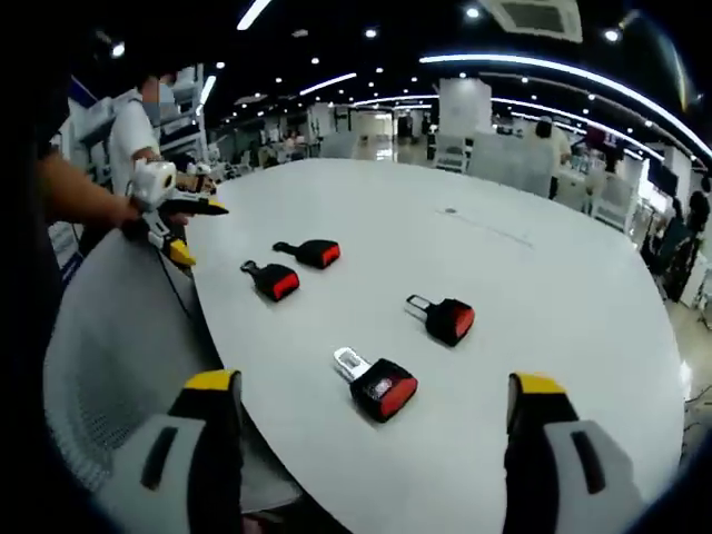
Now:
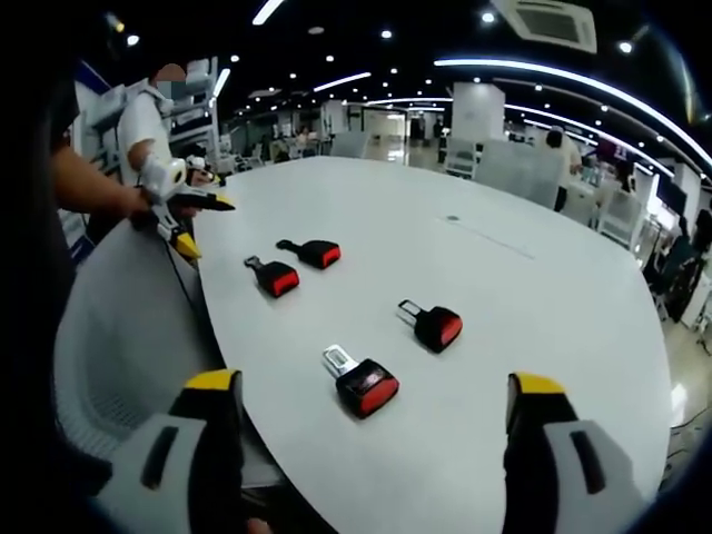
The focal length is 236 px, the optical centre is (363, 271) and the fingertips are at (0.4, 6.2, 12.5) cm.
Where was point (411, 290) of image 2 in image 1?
[417, 285]
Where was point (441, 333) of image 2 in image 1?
[454, 325]
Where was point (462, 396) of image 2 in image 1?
[481, 388]
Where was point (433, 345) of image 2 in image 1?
[447, 339]
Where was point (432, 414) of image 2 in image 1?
[452, 410]
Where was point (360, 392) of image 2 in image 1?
[379, 395]
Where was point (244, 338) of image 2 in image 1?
[246, 345]
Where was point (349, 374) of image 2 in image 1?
[364, 377]
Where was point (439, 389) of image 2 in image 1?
[458, 384]
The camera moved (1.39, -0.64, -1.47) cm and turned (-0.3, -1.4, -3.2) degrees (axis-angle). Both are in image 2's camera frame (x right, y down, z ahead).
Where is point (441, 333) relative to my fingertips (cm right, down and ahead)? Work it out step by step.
Match in image 1: (454, 325)
Lens distortion: too large to triangulate
Estimated depth ≈ 25.7 cm
Right of the camera ≈ 9.0 cm
Down from the camera ≈ 7.2 cm
Offset = (right, down, depth) - fingertips = (9.0, 7.2, 25.7) - (0.4, 6.2, 12.5) = (8.6, 1.0, 13.2) cm
Between the fingers? no
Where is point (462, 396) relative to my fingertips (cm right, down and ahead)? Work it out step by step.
Match in image 1: (481, 388)
Lens distortion: too large to triangulate
Estimated depth ≈ 21.2 cm
Right of the camera ≈ 10.6 cm
Down from the camera ≈ 13.5 cm
Offset = (right, down, depth) - fingertips = (10.6, 13.5, 21.2) - (0.4, 6.2, 12.5) = (10.2, 7.3, 8.7) cm
Between the fingers? no
